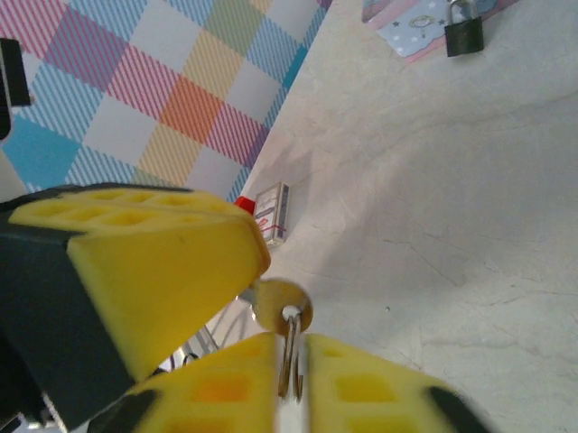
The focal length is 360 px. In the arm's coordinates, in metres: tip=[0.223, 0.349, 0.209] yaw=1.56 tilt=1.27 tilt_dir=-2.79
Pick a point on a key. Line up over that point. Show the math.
Key: pixel (282, 308)
Where the gripper would land: (290, 351)
Gap right in the picture ~ 0.003 m
Gap up in the picture ~ 0.009 m
Picture right, in the arm's axes = (cos(yaw), sin(yaw)) = (cos(1.56), sin(1.56)) = (0.011, 1.000)
Picture up, in the arm's axes = (-sin(yaw), cos(yaw)) = (-1.000, 0.011)
Move = gap right * picture right + gap up * picture up = 0.003 * (0.011, 1.000) + 0.009 * (-1.000, 0.011) = (-0.009, 0.003) m
Target = tip + move = (0.223, 0.349) + (-0.009, 0.003) = (0.214, 0.352) m
Distance to move = sqrt((-0.009)**2 + 0.003**2) = 0.009 m
Lined up before the move (within 0.02 m)? 0.009 < 0.02, so yes
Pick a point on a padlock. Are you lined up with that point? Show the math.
Padlock: pixel (464, 32)
Where the gripper would land: (290, 351)
Gap right in the picture ~ 0.062 m
Gap up in the picture ~ 0.298 m
Picture right, in the arm's axes = (cos(yaw), sin(yaw)) = (cos(1.56), sin(1.56)) = (0.011, 1.000)
Picture up, in the arm's axes = (-sin(yaw), cos(yaw)) = (-1.000, 0.011)
Move = gap right * picture right + gap up * picture up = 0.062 * (0.011, 1.000) + 0.298 * (-1.000, 0.011) = (-0.297, 0.065) m
Target = tip + move = (0.223, 0.349) + (-0.297, 0.065) = (-0.074, 0.414) m
Distance to move = sqrt((-0.297)**2 + 0.065**2) = 0.304 m
Lined up (within 0.02 m)? 0.304 >= 0.02, so no
